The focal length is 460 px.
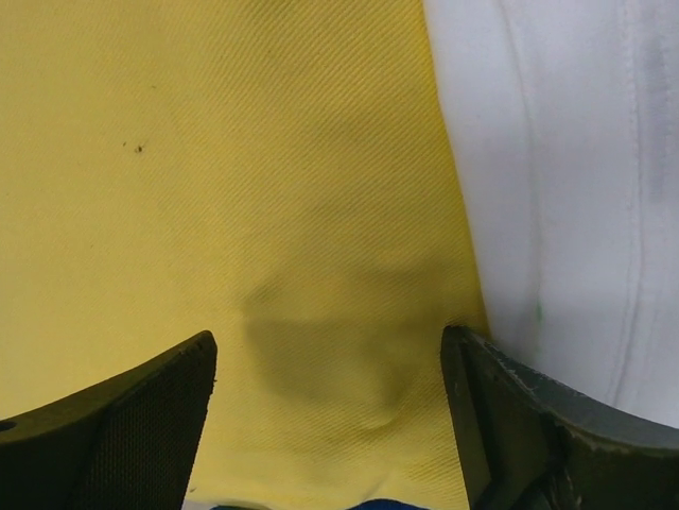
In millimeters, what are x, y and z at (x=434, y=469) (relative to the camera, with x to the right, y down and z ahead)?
(32, 71, 150)

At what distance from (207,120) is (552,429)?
0.116m

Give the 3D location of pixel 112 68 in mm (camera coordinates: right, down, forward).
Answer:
(-68, -56, 140)

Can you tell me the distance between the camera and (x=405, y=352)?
5.60 inches

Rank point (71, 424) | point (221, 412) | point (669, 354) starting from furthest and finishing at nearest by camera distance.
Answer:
point (221, 412), point (669, 354), point (71, 424)

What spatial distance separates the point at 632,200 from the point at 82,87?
0.163 metres

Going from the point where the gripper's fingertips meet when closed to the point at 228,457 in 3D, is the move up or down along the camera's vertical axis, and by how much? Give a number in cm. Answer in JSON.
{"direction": "down", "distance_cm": 5.7}

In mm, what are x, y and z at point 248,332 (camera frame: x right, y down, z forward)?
(-31, 26, 158)

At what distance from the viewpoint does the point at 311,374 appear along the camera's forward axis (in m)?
0.155

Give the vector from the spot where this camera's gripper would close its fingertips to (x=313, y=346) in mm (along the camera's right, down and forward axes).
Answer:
(-8, 5, 2)

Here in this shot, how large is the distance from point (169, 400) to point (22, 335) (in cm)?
15.3

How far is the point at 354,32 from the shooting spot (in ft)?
0.362

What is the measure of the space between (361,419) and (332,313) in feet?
0.131

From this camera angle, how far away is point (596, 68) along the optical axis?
9.9 centimetres

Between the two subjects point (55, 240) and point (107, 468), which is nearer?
point (107, 468)

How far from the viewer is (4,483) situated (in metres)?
0.057

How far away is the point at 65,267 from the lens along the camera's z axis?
0.607ft

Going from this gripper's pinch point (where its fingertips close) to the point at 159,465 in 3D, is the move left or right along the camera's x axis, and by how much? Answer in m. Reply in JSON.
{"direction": "left", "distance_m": 0.039}

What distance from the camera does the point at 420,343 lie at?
140 mm

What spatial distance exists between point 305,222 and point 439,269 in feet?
0.134

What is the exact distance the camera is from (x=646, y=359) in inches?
4.73

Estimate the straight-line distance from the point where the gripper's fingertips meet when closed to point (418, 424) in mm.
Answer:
40

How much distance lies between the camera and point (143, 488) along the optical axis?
94 mm

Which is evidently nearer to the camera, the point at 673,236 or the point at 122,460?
the point at 122,460

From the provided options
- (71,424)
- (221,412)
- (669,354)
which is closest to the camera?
(71,424)

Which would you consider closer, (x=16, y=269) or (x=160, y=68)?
(x=160, y=68)

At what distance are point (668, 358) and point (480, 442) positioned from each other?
0.059 metres
